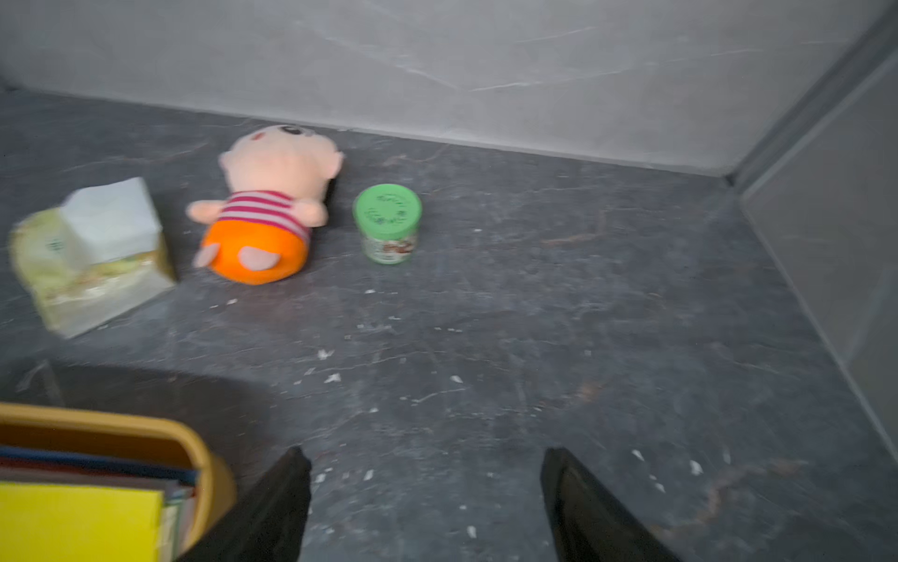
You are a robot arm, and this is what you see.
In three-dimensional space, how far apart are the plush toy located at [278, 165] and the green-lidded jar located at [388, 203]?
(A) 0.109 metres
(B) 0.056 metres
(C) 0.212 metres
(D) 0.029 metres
(A)
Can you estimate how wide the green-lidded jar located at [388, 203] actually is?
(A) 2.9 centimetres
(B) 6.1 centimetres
(B)
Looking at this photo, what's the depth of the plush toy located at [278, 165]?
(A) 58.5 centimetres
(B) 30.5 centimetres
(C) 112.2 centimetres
(B)
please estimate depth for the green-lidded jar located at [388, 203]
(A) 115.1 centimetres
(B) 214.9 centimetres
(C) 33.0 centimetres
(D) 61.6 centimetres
(C)
